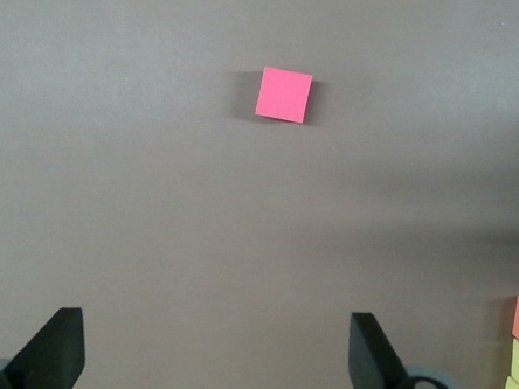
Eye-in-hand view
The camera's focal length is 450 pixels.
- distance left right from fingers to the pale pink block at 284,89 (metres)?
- right: 0.057 m
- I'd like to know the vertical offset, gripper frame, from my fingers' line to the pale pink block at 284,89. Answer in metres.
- up: 0.120 m
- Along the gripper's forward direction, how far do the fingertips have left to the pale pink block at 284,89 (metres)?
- 0.406 m
